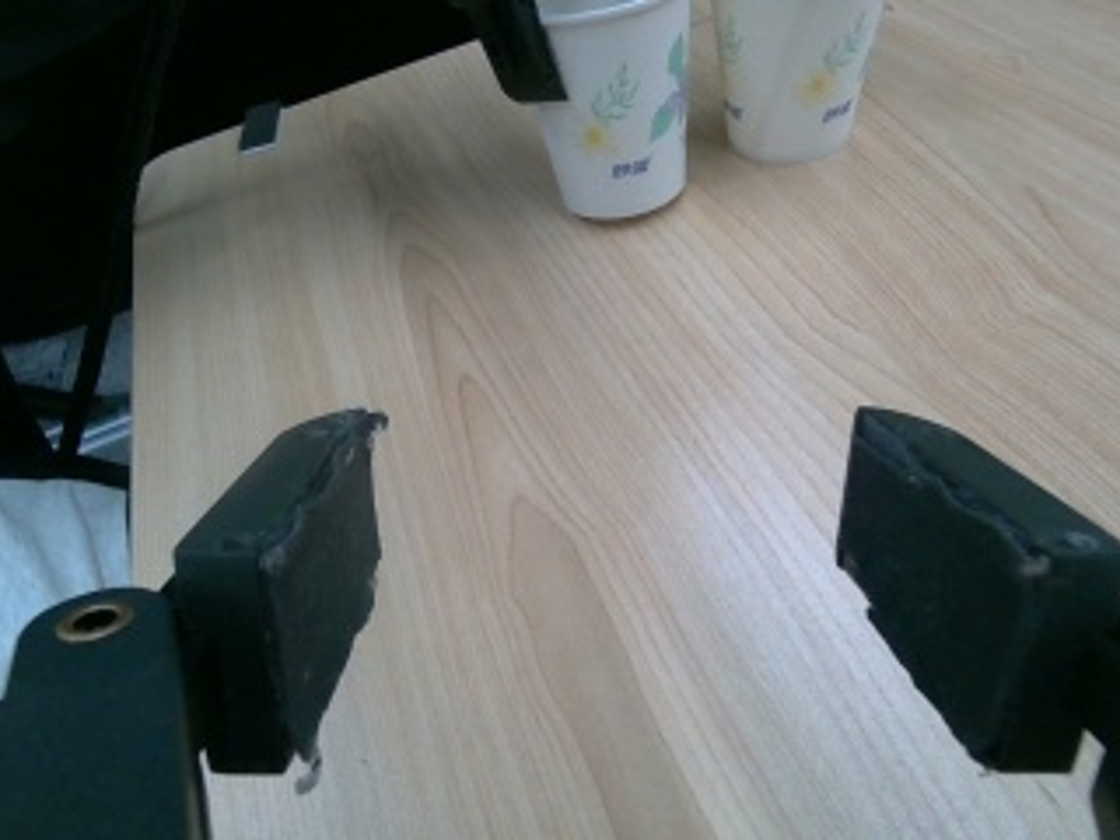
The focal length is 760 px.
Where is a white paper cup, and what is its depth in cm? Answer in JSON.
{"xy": [617, 40], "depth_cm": 25.4}
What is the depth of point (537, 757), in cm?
18.8
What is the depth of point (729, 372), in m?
0.26
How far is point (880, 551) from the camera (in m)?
0.09
